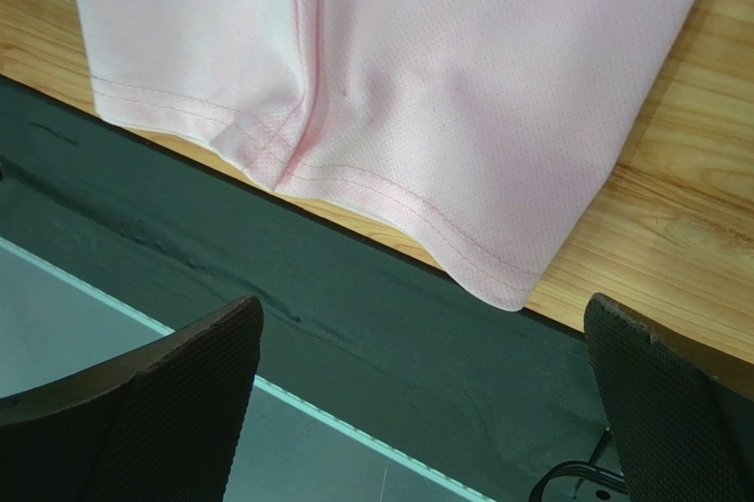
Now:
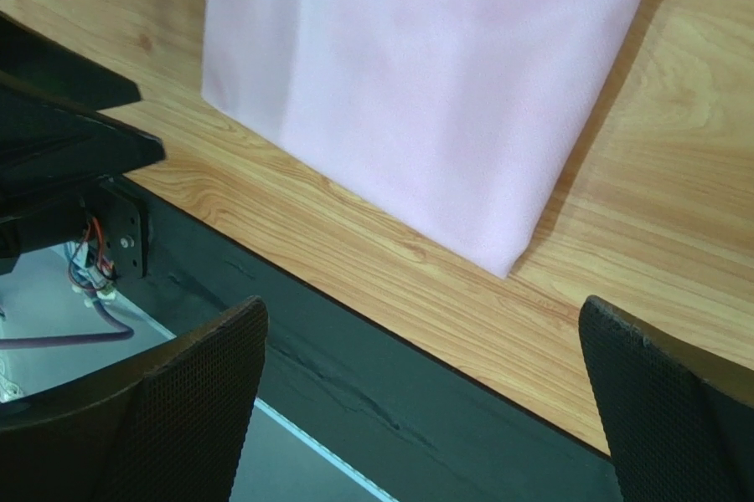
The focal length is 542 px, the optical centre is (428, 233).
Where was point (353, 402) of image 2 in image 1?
[238, 295]
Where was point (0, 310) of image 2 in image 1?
out of view
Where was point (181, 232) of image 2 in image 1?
out of view
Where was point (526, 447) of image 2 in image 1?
[465, 328]
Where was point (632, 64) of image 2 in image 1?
out of view
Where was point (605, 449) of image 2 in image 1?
[568, 321]
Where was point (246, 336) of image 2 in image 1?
on the gripper
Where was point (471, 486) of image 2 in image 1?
[398, 380]
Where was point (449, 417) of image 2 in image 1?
[363, 300]
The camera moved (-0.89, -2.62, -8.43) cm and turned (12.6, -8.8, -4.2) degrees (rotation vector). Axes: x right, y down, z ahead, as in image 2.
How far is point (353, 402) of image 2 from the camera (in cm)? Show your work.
Same point in image 1: (238, 295)
Lens distortion: small
With the camera's turn undone = (238, 295) rotated by (-12.6, 8.8, 4.2) degrees = (313, 404)
Parallax in x = 313 − 353 = -40 px
Pixels from centre = 313 − 428 = -115 px
Depth = (focal length × move right − pixels from centre × move ahead) ÷ parallax = (542 × (-0.89) − (-115) × (-8.43)) ÷ (-40) = (-482.38 − 969.45) ÷ (-40) = -1451.83 ÷ (-40) = 36.3 cm
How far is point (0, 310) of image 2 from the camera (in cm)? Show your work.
Same point in image 1: out of view, so can't triangulate
Depth by eye ≈ 71.2 cm
